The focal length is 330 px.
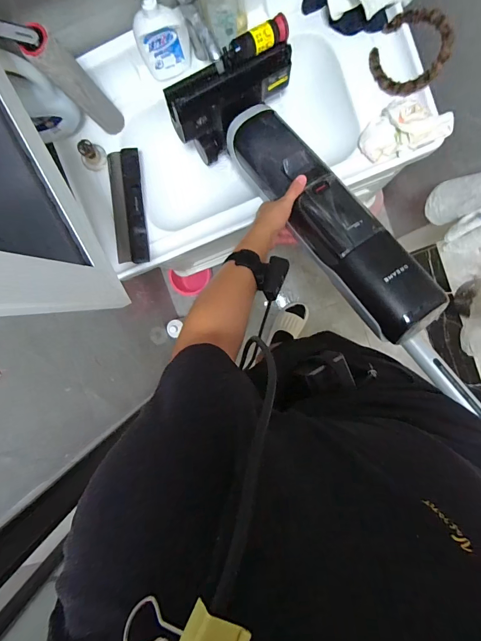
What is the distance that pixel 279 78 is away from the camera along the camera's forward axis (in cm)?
69.6

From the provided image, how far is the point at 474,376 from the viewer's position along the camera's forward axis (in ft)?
4.802

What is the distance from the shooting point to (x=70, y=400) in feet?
2.127

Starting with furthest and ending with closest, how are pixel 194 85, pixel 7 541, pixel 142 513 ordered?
1. pixel 194 85
2. pixel 7 541
3. pixel 142 513

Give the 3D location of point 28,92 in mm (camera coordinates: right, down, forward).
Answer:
(-403, -432, 616)

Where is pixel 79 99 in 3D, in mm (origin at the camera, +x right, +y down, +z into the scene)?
(-314, -430, 632)

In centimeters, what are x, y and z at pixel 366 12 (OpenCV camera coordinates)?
(24.2, -59.3, 62.6)

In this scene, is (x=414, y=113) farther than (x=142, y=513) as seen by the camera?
Yes

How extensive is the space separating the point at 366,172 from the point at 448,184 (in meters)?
0.282

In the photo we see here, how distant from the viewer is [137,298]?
3.733 ft

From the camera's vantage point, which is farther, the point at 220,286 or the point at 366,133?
the point at 366,133

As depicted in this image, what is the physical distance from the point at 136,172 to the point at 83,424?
1.890ft

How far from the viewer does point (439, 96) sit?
834mm

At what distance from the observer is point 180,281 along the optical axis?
135.6 cm

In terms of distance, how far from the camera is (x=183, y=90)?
0.643 metres

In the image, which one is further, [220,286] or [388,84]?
[388,84]

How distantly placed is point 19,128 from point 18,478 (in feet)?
1.584

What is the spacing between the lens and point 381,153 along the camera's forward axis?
696mm

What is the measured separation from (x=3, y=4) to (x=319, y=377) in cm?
84.7

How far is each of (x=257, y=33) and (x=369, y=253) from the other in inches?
18.67

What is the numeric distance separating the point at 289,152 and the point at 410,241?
885 mm

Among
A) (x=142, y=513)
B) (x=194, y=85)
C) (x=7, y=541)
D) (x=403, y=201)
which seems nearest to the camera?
(x=142, y=513)

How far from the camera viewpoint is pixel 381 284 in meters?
0.562
